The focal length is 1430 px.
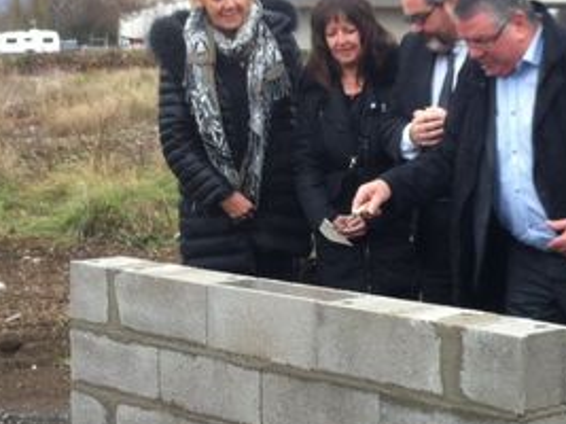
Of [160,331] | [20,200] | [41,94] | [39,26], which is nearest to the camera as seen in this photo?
[160,331]

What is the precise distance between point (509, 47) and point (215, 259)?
1489 mm

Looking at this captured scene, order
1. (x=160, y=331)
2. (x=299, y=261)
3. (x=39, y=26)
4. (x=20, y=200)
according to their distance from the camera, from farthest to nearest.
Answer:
(x=39, y=26), (x=20, y=200), (x=299, y=261), (x=160, y=331)

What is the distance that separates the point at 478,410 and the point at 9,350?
4.69 m

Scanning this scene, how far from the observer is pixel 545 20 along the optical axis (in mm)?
4659

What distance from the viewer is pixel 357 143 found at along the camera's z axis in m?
5.33

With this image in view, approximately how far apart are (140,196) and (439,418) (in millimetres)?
8532

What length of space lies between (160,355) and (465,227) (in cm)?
110

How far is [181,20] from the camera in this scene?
5.43m

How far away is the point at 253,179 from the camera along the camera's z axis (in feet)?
17.4

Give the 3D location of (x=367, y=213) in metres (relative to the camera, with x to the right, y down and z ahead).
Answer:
(0.29, 0.00, 4.94)

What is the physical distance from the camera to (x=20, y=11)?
6692 cm

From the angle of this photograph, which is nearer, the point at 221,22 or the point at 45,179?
the point at 221,22

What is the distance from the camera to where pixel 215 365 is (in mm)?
4521

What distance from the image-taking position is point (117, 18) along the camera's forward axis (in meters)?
63.7

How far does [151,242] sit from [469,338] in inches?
299

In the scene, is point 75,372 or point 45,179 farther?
point 45,179

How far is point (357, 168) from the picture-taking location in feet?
17.5

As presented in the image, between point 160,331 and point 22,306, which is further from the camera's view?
point 22,306

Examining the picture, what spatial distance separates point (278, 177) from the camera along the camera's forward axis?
5402 millimetres

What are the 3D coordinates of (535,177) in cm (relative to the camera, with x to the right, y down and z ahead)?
(82, -11, 463)

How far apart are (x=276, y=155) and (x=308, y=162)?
140 millimetres

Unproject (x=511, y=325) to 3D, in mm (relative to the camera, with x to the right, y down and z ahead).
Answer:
(607, 301, 3779)
